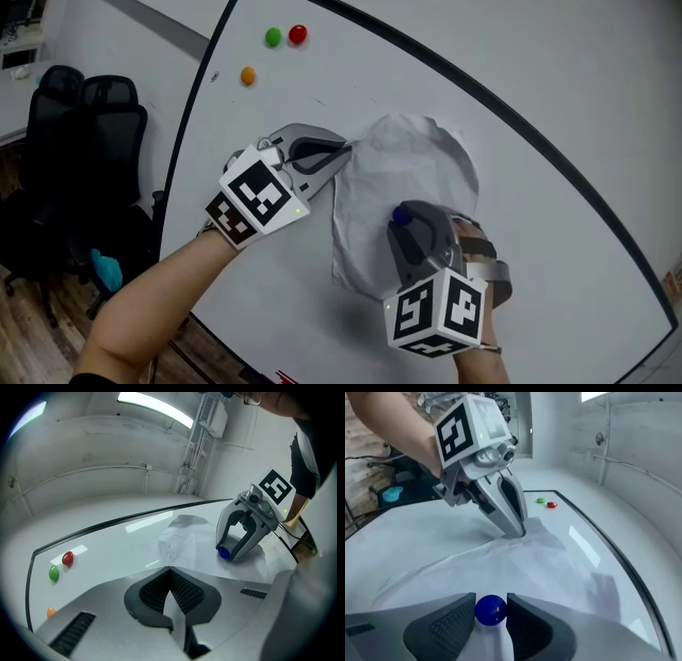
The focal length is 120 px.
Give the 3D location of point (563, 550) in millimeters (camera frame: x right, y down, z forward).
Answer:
(78, 36, 181)

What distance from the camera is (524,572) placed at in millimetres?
147

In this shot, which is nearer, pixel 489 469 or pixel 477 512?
pixel 489 469

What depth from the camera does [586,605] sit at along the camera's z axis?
0.105 m

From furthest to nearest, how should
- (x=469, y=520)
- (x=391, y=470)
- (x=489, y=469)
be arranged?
1. (x=391, y=470)
2. (x=469, y=520)
3. (x=489, y=469)

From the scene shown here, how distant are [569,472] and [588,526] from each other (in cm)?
306.0

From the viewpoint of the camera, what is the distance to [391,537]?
0.764ft

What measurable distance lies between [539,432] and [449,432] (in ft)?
12.000

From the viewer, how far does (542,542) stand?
0.648 ft

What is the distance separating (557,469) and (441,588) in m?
3.378

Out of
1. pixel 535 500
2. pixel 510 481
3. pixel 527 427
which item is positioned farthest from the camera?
pixel 527 427

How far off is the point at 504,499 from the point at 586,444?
3244 millimetres

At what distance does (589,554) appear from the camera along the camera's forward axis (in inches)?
6.92

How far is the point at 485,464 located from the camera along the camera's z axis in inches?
5.54

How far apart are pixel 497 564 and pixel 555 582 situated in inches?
3.16

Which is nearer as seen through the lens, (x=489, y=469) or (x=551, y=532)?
(x=489, y=469)

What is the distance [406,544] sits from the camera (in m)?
0.206

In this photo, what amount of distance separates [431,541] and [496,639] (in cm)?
22.4

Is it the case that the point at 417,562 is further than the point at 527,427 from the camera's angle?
No

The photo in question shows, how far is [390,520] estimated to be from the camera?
0.335 meters

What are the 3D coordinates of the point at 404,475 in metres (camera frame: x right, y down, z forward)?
(-1.028, -0.525, 0.831)

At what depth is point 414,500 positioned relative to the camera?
52.1 cm

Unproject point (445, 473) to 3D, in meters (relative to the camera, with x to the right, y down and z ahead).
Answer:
(-0.087, -0.072, 0.136)
